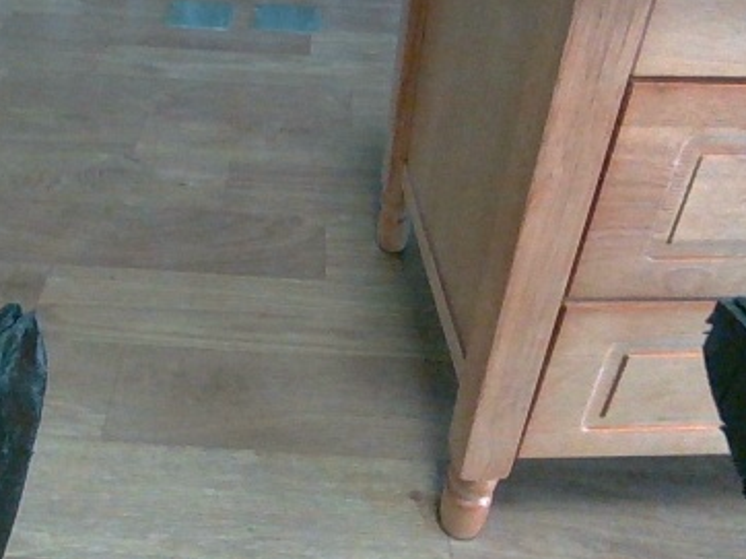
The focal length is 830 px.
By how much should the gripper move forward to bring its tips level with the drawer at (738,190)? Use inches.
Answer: 12.5 inches
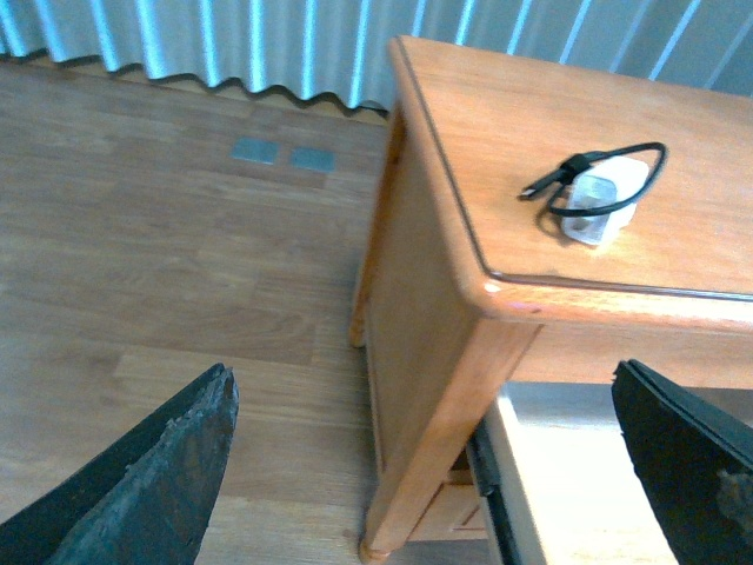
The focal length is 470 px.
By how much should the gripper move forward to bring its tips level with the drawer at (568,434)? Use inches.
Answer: 8.8 inches
